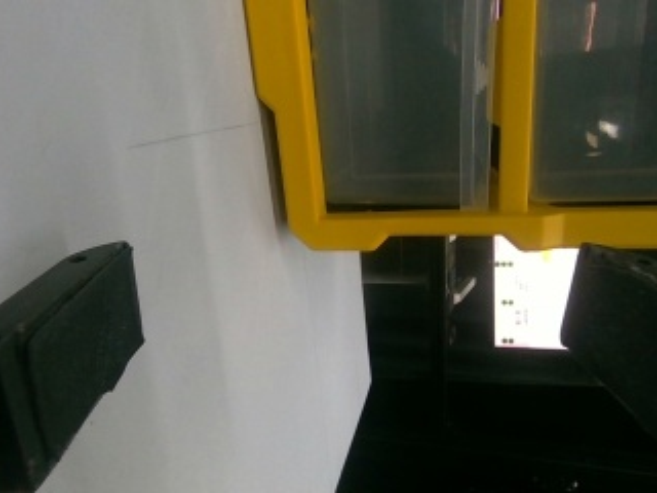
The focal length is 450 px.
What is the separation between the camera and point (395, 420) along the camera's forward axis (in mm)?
1287

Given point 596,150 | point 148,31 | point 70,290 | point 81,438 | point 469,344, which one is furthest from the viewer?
point 469,344

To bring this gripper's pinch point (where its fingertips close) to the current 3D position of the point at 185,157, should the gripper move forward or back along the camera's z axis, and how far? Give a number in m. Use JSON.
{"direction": "forward", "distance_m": 0.045}

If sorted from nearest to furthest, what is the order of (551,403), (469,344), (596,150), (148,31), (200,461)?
(148,31)
(200,461)
(596,150)
(551,403)
(469,344)

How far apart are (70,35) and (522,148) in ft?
0.55

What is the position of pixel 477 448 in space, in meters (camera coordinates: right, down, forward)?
(0.385, 0.526, 1.169)

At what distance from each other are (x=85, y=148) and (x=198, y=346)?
84 mm

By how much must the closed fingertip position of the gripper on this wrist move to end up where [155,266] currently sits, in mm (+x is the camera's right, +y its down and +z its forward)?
(-61, 0, 29)

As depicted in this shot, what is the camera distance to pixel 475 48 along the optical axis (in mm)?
181

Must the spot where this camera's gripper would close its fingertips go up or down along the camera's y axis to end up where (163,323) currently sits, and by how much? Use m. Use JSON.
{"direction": "down", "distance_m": 0.019}

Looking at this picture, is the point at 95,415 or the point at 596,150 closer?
the point at 95,415

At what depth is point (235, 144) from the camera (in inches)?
7.53

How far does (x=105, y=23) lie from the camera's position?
0.12 m

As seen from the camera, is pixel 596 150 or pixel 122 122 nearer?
pixel 122 122

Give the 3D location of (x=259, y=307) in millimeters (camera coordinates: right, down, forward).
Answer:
(-34, 30, 218)

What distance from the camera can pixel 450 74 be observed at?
196 mm

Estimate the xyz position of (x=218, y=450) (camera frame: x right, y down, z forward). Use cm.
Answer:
(-4.6, 8.4, 18.2)

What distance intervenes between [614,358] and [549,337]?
5.126 ft

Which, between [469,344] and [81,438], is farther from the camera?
[469,344]

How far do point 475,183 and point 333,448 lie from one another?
0.25 metres

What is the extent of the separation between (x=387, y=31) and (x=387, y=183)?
6.8cm

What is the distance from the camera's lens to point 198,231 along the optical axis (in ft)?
0.54

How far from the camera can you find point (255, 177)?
0.696ft

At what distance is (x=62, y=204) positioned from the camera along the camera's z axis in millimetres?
108

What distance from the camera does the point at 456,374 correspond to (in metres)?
1.24

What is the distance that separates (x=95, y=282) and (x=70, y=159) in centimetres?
5.4

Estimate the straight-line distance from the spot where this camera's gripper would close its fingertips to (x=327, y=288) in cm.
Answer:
21.8
